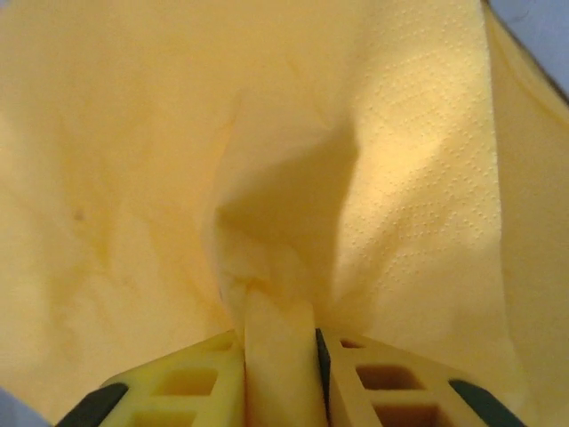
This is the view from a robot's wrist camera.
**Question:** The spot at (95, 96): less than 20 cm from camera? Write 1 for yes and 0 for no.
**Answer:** 1

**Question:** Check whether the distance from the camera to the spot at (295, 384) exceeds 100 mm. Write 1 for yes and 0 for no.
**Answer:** 0

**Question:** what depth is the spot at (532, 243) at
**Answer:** roughly 9.4 cm

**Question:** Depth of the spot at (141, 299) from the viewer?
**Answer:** roughly 11.0 cm

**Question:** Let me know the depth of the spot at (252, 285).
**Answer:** roughly 9.6 cm

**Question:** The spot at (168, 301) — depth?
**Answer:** roughly 10.9 cm

